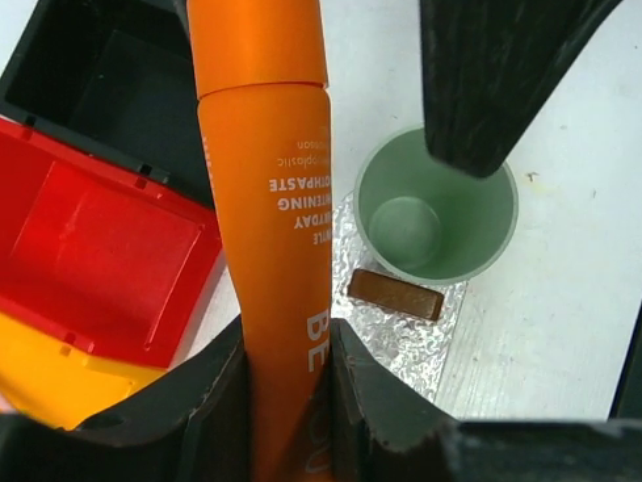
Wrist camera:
point (233, 343)/point (363, 188) farther from lens	point (363, 188)
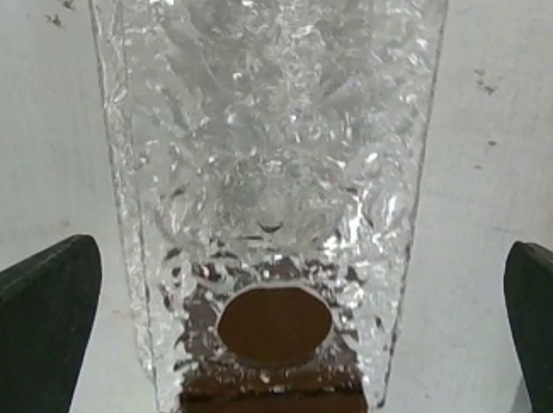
point (125, 299)/point (213, 342) farther from lens	point (125, 299)
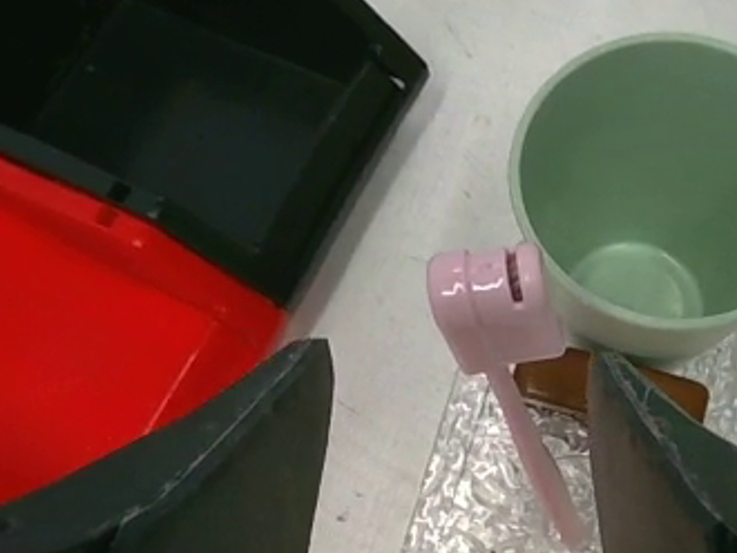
point (27, 52)/point (293, 509) farther from lens	point (27, 52)
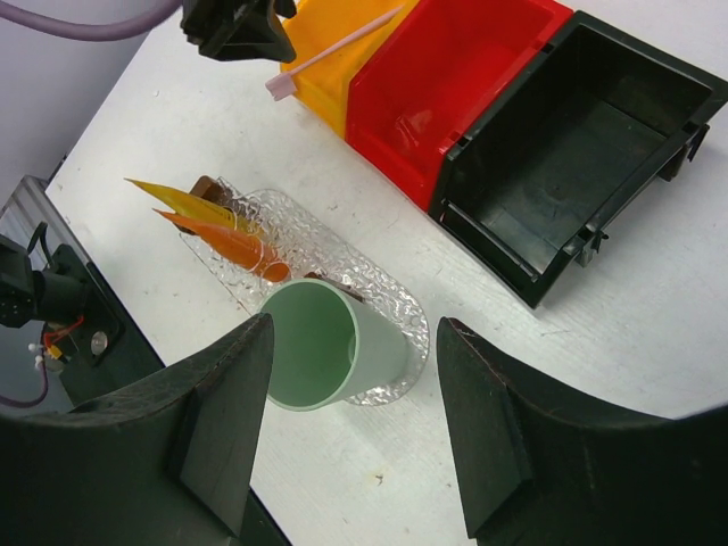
point (535, 314)/point (602, 215) farther from lens	point (535, 314)
